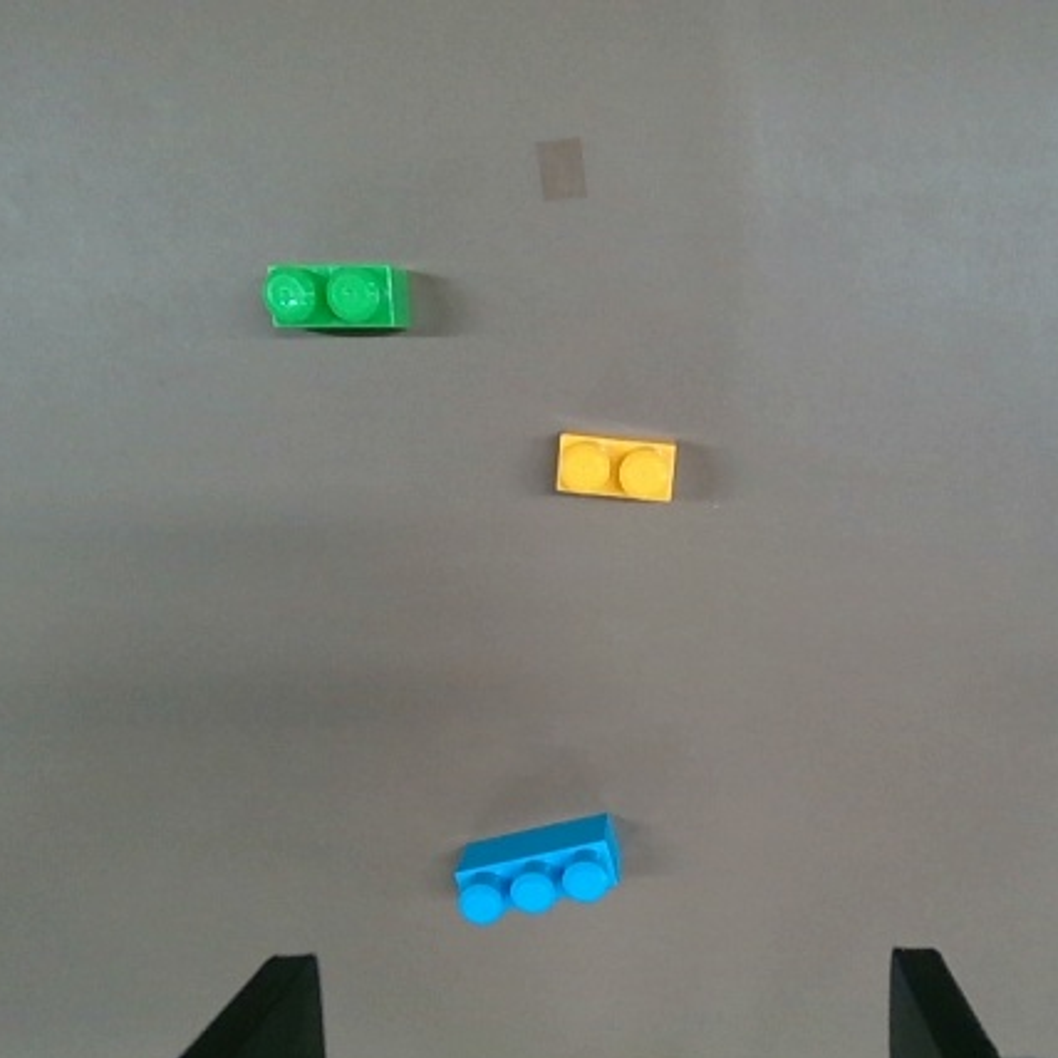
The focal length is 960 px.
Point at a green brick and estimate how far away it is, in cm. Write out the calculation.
Pixel: (303, 296)
Edge pixels: (263, 296), (407, 296)
Apparent size = 407 - 263 = 144 px
True size ≈ 7.0 cm
Depth = focal length · true size / apparent size = 960 · 7.0 / 144 = 46.7 cm
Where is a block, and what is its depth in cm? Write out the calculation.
Pixel: (568, 861)
Edge pixels: (455, 889), (620, 851)
Apparent size = √((620 - 455)² + (889 - 851)²) = 169 px
True size ≈ 10.1 cm
Depth = focal length · true size / apparent size = 960 · 10.1 / 169 = 57.4 cm
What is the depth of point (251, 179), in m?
0.508
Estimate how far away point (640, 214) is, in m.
0.519
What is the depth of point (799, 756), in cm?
60.4
